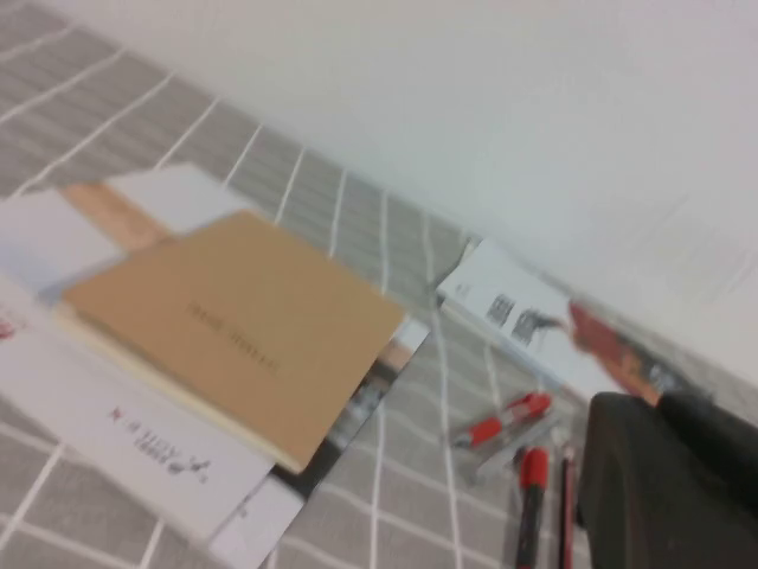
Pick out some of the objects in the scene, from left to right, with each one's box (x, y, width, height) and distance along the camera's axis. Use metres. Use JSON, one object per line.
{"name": "brown kraft notebook", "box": [63, 212, 341, 261], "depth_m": 0.410}
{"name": "red and black pen", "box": [452, 392, 100, 55], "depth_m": 0.523}
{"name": "gray metal tool", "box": [475, 411, 85, 71], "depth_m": 0.442}
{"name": "red and black pen", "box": [515, 447, 33, 122], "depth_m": 0.453}
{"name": "red and black pen", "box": [559, 446, 17, 123], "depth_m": 0.483}

